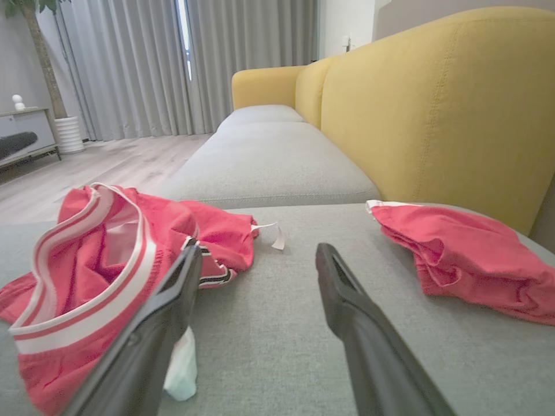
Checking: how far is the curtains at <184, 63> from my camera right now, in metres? ~3.418 meters
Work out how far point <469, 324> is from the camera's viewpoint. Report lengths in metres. ~0.241 meters
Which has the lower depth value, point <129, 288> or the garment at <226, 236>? Point <129, 288>
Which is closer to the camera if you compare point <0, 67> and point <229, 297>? Point <229, 297>
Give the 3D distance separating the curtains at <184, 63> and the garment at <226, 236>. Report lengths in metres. ~3.700 meters
